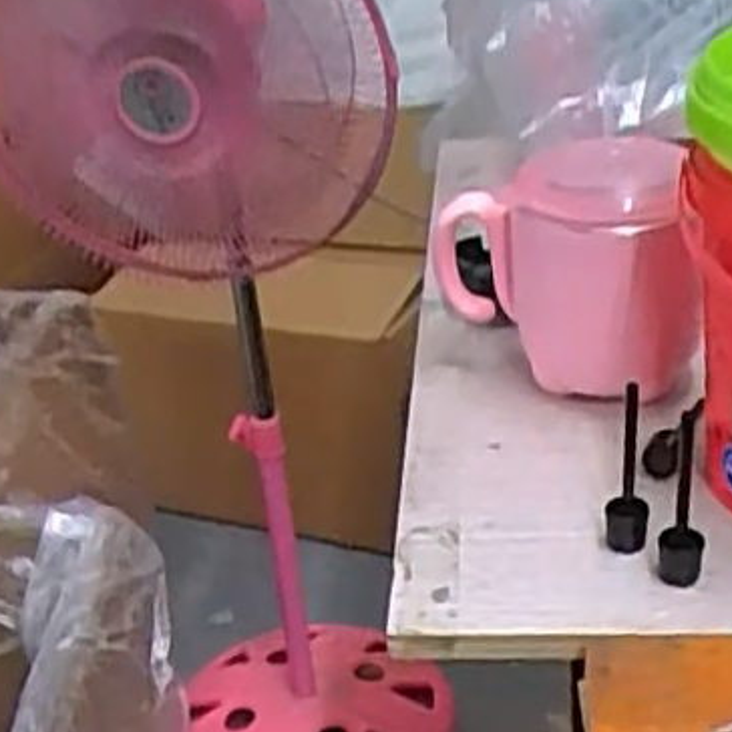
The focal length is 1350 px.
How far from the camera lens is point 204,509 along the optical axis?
1.747 meters

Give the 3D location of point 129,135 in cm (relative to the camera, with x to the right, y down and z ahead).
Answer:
(-18.0, -17.5, 105.4)

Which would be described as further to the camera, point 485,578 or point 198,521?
point 198,521

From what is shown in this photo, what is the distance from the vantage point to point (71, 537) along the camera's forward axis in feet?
3.072

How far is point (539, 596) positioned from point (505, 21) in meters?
0.313

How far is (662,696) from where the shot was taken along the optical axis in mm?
401

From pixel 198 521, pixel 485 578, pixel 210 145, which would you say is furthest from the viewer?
pixel 198 521

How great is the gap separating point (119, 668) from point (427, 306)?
1.175 ft

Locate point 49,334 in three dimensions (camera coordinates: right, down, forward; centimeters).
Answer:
(-30.2, -2.9, 130.1)

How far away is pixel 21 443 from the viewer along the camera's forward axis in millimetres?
1269

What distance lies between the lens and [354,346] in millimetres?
1504

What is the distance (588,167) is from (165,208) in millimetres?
625

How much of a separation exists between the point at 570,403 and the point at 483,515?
0.297 ft

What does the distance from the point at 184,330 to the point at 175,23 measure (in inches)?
24.42

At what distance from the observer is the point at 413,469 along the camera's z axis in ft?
1.741

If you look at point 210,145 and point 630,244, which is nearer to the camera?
point 630,244

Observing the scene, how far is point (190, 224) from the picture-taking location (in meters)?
1.090

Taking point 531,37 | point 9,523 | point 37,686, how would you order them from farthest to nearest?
point 9,523, point 37,686, point 531,37

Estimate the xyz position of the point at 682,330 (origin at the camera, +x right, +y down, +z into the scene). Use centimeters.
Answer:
(12.5, -1.4, 53.8)

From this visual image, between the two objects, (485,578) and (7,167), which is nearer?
(485,578)

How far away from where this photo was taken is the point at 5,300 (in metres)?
1.389

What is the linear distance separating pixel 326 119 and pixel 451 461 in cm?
65.9

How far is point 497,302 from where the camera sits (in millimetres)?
591
